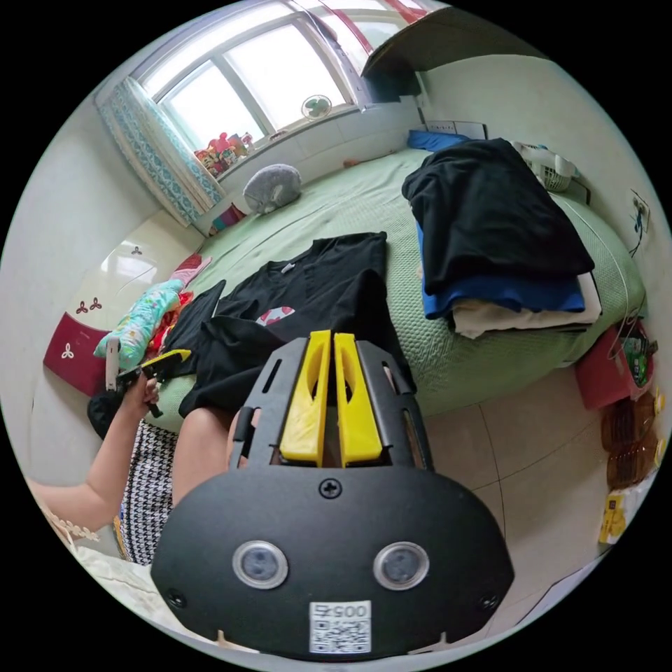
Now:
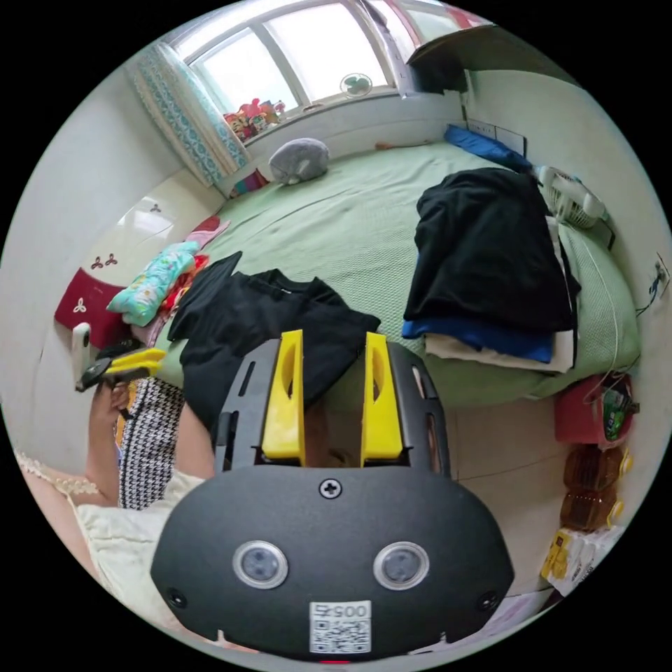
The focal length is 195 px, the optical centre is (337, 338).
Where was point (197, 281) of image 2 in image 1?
[182, 317]
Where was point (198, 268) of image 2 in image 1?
[183, 305]
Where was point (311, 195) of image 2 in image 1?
[289, 217]
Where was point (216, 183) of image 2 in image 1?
[194, 222]
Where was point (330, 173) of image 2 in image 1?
[304, 196]
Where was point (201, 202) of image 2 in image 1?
[181, 243]
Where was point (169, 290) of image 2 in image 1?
[155, 329]
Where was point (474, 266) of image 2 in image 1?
[484, 222]
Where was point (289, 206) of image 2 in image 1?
[268, 231]
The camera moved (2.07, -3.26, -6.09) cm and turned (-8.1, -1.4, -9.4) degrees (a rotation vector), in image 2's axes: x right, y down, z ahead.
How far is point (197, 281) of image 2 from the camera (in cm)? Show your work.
In image 1: (182, 317)
Lens distortion: too large to triangulate
Estimated depth: about 68.1 cm
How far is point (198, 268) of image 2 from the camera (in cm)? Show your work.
In image 1: (183, 305)
Lens distortion: too large to triangulate
Estimated depth: about 82.9 cm
